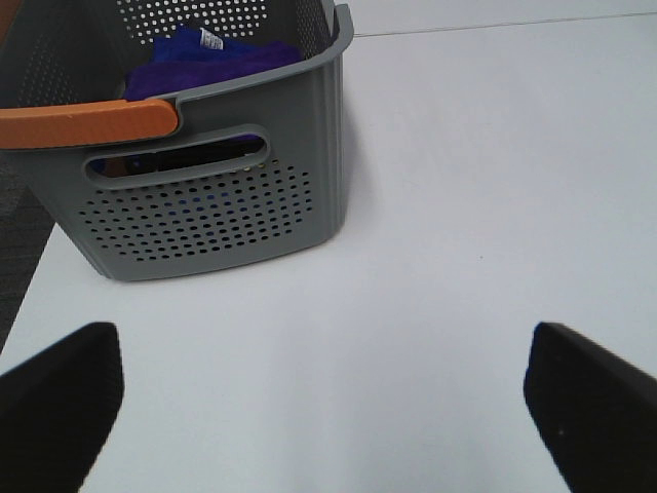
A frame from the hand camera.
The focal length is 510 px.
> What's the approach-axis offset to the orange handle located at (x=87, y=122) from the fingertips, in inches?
Approximately 7.6 in
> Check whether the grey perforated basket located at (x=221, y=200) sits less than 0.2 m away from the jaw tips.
No
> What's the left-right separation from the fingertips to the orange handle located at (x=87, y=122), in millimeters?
134 mm left
